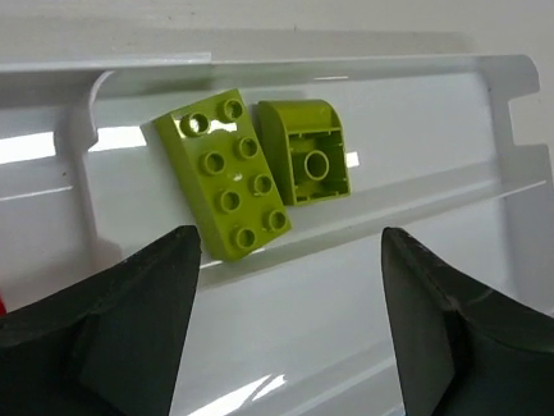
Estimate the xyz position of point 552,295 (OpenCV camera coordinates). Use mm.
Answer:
(177, 56, 311)

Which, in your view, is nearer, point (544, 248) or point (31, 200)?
point (31, 200)

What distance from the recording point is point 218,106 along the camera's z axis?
0.195 m

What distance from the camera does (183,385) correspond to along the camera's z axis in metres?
0.211

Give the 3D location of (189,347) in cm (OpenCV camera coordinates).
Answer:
(-3.5, 5.7, 21.2)

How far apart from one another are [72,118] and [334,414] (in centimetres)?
18.1

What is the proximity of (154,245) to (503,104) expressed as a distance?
268mm

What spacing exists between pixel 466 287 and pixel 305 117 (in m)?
0.137

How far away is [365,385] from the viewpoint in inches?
10.25

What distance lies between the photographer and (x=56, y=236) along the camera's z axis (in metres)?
0.187

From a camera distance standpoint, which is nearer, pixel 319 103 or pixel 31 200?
pixel 31 200

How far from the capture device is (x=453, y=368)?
0.077 m

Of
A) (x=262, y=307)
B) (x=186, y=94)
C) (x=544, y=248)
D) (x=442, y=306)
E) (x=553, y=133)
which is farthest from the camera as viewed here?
(x=553, y=133)

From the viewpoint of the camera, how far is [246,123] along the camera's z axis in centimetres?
20.2

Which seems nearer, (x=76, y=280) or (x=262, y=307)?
(x=76, y=280)

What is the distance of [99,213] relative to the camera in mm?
192

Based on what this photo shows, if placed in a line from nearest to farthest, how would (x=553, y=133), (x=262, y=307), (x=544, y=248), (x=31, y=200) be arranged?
(x=31, y=200)
(x=262, y=307)
(x=544, y=248)
(x=553, y=133)

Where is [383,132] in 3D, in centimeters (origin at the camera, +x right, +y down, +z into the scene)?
(5.8, -4.1, 26.9)

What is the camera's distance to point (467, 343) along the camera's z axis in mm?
70

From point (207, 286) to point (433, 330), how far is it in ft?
0.452

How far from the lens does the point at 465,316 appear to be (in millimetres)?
80

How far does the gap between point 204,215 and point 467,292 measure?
0.128 m

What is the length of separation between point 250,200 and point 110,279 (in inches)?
4.08
